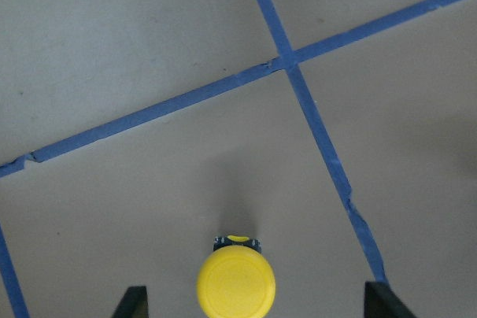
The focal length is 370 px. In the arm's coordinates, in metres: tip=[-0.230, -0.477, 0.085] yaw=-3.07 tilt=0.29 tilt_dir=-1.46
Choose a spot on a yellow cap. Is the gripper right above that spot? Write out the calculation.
Yellow cap: at (236, 283)
Where the gripper would land: (251, 286)
Offset right in the image ≈ -0.007 m
Offset up in the image ≈ 0.001 m
Image right, in the arm's axes = (cos(yaw), sin(yaw)) = (cos(-3.07), sin(-3.07)) = (-0.997, -0.072)
Image up, in the arm's axes = (-sin(yaw), cos(yaw)) = (0.072, -0.997)
Move = offset right * image right + offset up * image up = -0.007 * (-0.997, -0.072) + 0.001 * (0.072, -0.997) = (0.007, 0.000) m
Goal = tip + move = (-0.230, -0.477) + (0.007, 0.000) = (-0.223, -0.477) m
Distance to move = sqrt(0.007^2 + 0.000^2) = 0.007 m
Lined up (within 0.02 m)? 0.007 < 0.02, so yes
